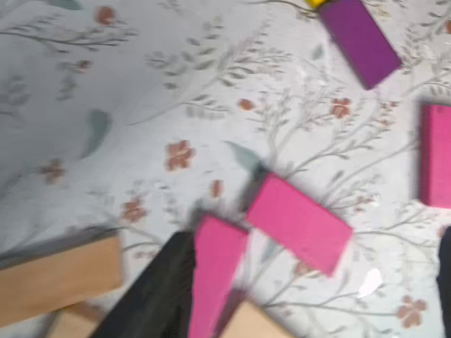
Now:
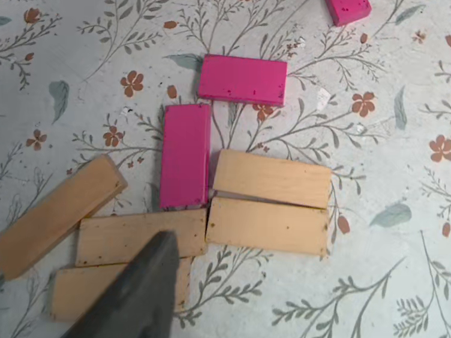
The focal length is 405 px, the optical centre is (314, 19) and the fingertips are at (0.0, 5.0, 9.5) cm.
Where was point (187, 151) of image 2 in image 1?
[207, 282]
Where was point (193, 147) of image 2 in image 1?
[215, 280]
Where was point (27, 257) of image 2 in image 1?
out of view
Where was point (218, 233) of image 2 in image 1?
out of view
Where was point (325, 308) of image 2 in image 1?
out of view
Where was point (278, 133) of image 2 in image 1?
[308, 300]
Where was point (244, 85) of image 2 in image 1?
[300, 236]
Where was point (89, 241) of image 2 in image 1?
out of view
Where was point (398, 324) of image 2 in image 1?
out of view
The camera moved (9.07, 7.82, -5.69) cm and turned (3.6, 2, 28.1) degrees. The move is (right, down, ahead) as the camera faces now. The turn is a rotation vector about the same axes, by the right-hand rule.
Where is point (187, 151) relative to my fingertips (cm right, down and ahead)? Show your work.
Same point in image 1: (207, 282)
Lens distortion: small
With the camera's turn undone = (207, 282) rotated by (-3.6, -2, -28.1) degrees = (337, 345)
Shift in y = 345 - 151 = 194 px
Pixels from centre = 345 - 19 = 326 px
Depth = (focal length * move down - pixels from centre * move ahead) / shift = (405 * 7.82 - 326 * (-5.69)) / 194 = (3167.1 - (-1854.94)) / 194 = 5022.04 / 194 = 25.9 cm
Right of the camera: about -8.1 cm
Down from the camera: about 7.9 cm
From the fingertips = (right, down, depth) - fingertips = (-8.1, 7.9, 25.9) - (0.0, 5.0, 9.5) = (-8.1, 2.9, 16.4) cm
Would closing now pinch that exact spot? no
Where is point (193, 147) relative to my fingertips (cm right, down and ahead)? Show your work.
Same point in image 1: (215, 280)
Lens distortion: small
With the camera's turn undone = (215, 280) rotated by (-3.6, -2, -28.1) degrees = (344, 338)
Shift in y = 338 - 147 = 191 px
Pixels from centre = 338 - 19 = 319 px
Depth = (focal length * move down - pixels from centre * move ahead) / shift = (405 * 7.82 - 319 * (-5.69)) / 191 = (3167.1 - (-1815.11)) / 191 = 4982.21 / 191 = 26.1 cm
Right of the camera: about -7.8 cm
Down from the camera: about 7.8 cm
From the fingertips = (right, down, depth) - fingertips = (-7.8, 7.8, 26.1) - (0.0, 5.0, 9.5) = (-7.8, 2.8, 16.6) cm
Would closing now pinch that exact spot? no
